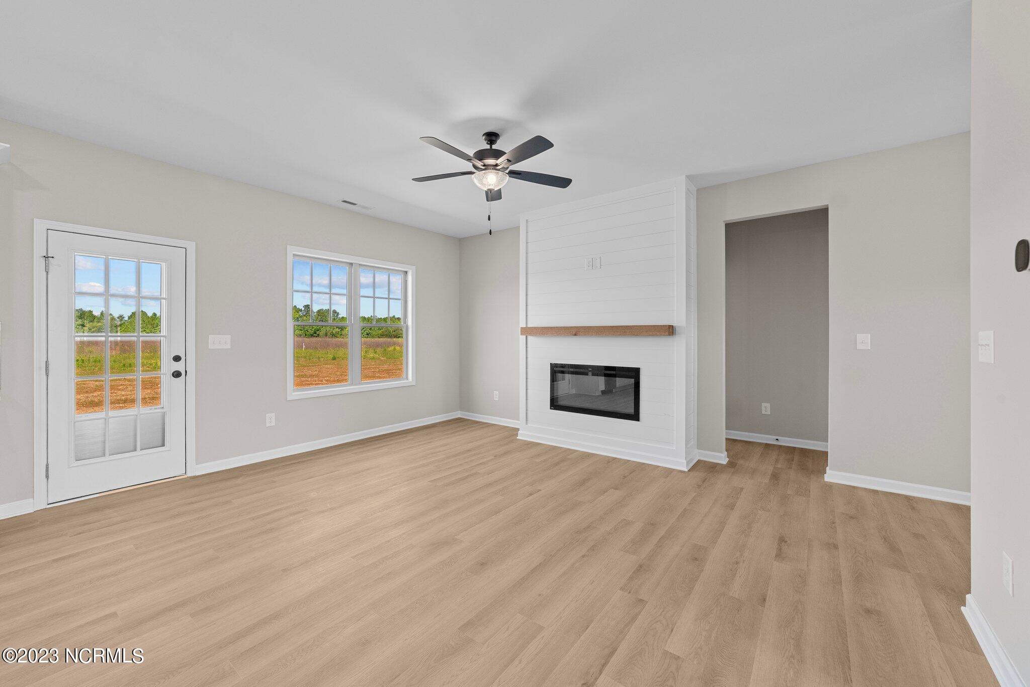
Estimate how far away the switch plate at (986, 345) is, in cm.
163.0
